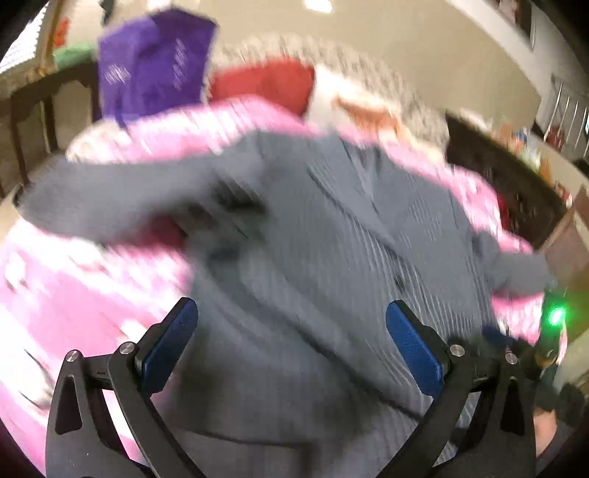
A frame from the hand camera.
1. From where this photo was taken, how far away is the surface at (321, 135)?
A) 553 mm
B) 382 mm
B
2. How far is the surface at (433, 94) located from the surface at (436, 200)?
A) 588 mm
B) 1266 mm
B
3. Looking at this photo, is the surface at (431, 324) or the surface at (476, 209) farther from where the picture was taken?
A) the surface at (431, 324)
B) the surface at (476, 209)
B
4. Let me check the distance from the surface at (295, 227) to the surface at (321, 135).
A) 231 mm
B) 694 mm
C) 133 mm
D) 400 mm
A
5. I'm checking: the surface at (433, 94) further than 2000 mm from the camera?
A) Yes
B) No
B
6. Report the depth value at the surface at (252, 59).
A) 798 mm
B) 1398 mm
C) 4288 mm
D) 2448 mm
A
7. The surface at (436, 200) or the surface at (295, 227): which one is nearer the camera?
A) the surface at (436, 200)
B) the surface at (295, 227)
B
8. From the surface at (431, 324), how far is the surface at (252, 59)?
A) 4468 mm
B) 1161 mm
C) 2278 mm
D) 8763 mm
B
